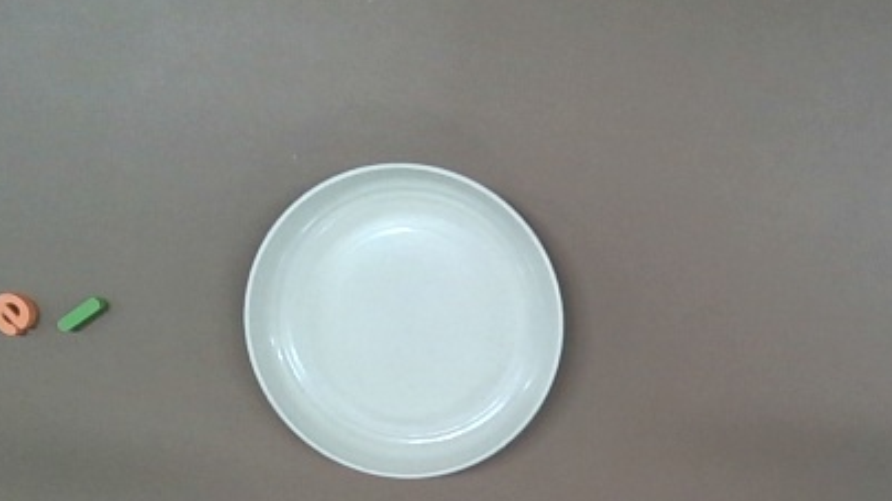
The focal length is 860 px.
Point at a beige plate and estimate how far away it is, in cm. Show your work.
Position in the image: (407, 318)
Edges: (243, 321), (564, 321)
Apparent span = 564 - 243 = 321 px
Actual span ≈ 20.1 cm
Distance = focal length * actual span / apparent span = 860 * 20.1 / 321 = 53.9 cm
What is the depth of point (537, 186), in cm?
54.2
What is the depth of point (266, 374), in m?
0.545
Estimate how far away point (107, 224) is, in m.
0.544
